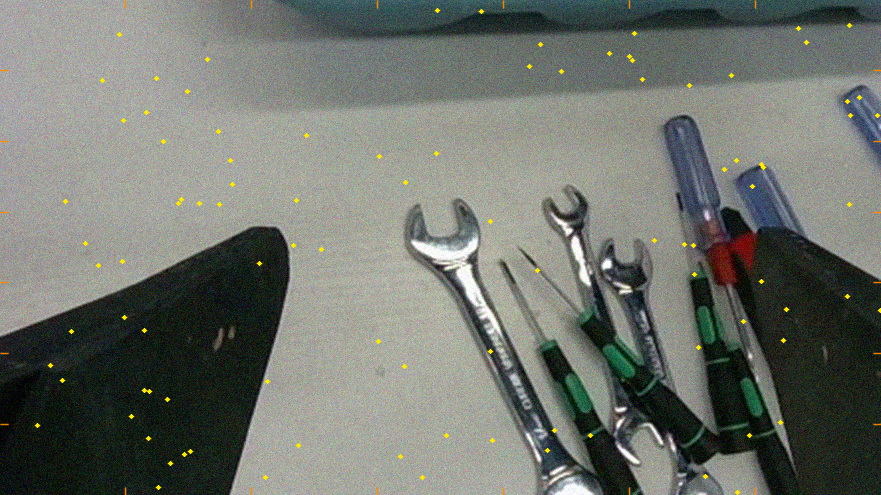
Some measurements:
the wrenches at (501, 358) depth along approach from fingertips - 86 millimeters
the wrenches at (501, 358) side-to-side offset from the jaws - Left 17 millimeters
